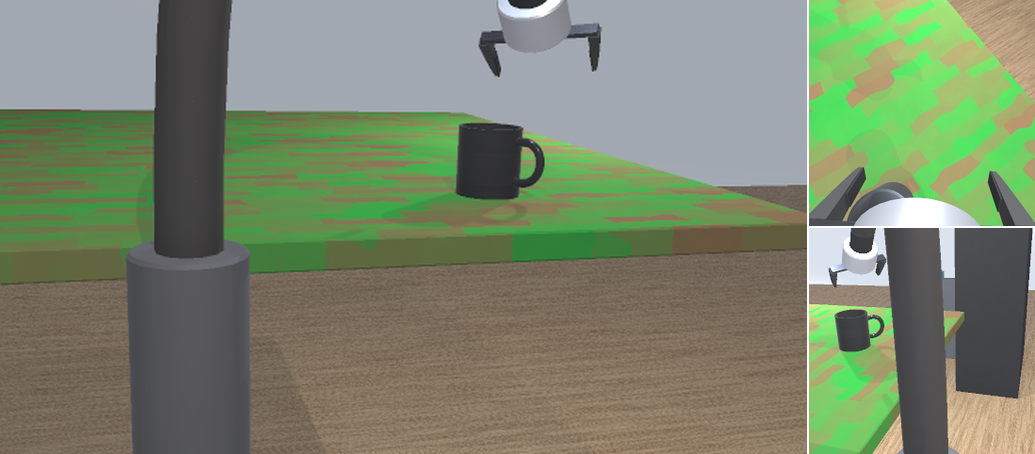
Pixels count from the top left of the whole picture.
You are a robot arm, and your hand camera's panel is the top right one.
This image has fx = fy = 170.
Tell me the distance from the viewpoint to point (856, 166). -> Point (856, 166) sits about 290 millimeters away.
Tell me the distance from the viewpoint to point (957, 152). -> Point (957, 152) sits about 298 millimeters away.
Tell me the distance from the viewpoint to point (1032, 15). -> Point (1032, 15) sits about 1495 millimeters away.
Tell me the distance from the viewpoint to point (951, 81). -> Point (951, 81) sits about 336 millimeters away.
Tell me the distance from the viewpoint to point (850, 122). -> Point (850, 122) sits about 311 millimeters away.
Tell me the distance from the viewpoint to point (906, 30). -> Point (906, 30) sits about 368 millimeters away.
